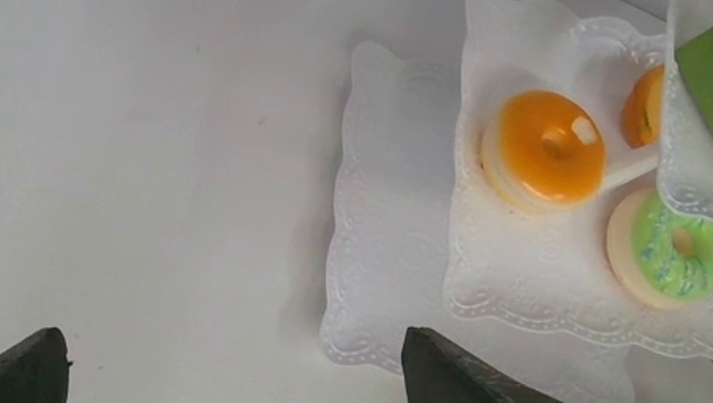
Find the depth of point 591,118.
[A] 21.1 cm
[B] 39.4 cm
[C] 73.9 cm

[B]

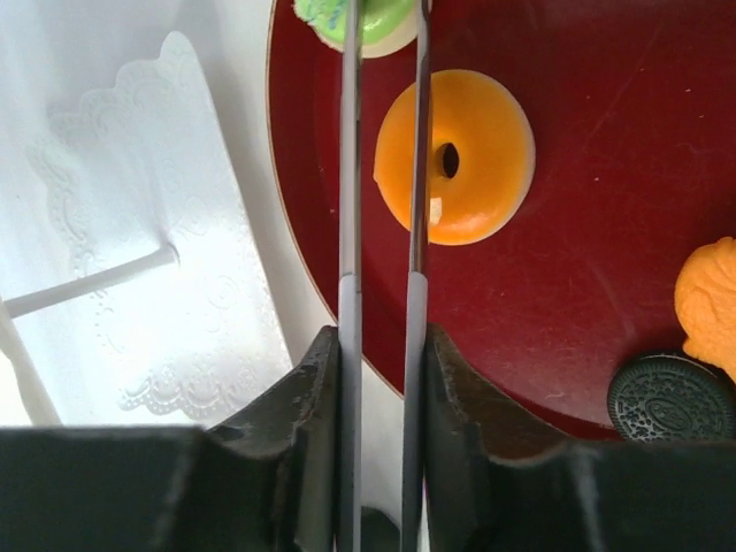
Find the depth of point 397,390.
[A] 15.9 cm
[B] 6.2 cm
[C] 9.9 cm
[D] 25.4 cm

[D]

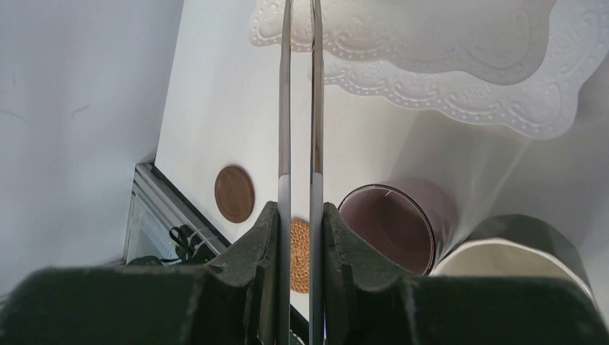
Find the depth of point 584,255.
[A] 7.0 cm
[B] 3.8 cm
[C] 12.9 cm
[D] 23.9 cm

[D]

